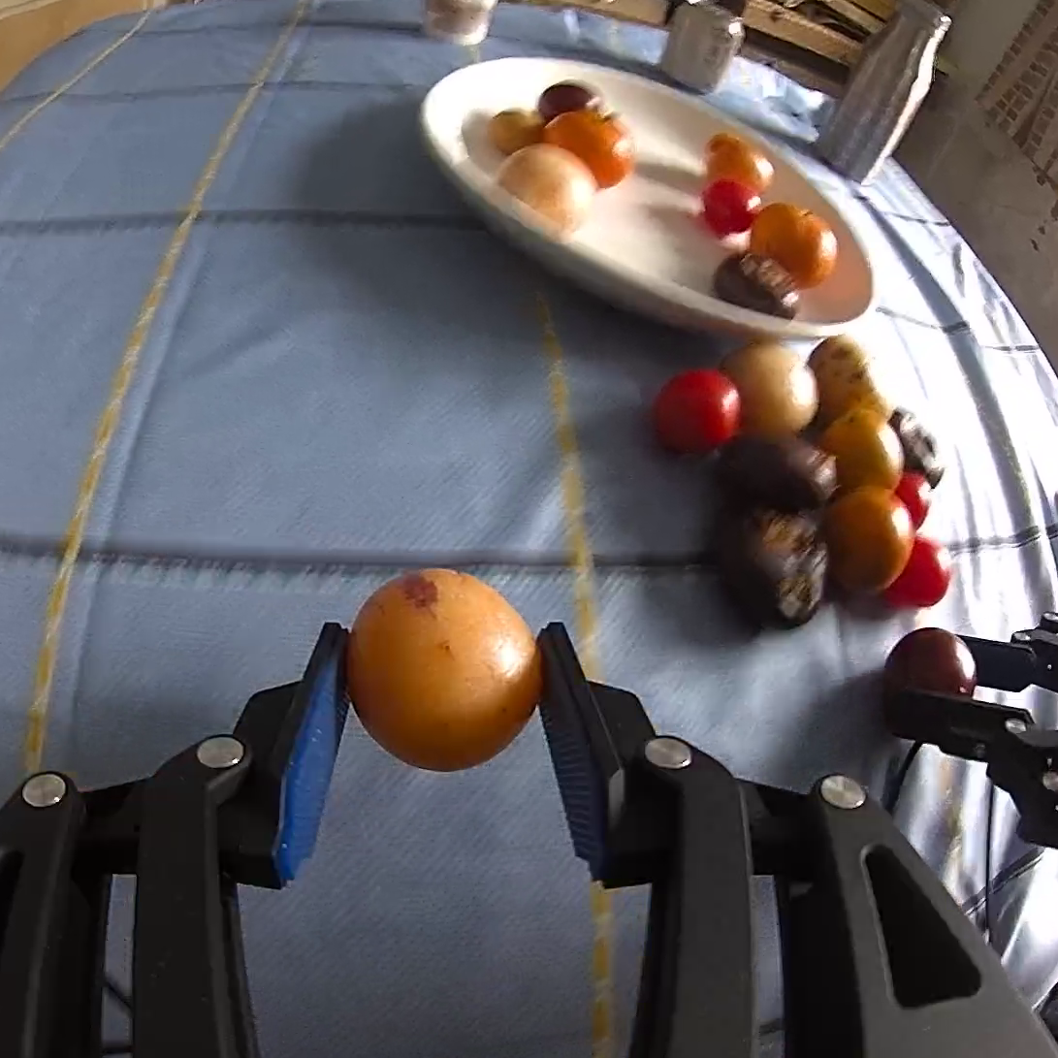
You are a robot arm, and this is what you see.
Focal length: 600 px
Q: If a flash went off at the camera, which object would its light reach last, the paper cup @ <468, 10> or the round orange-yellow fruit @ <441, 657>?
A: the paper cup
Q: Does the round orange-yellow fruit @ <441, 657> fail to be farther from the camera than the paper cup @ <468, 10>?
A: yes
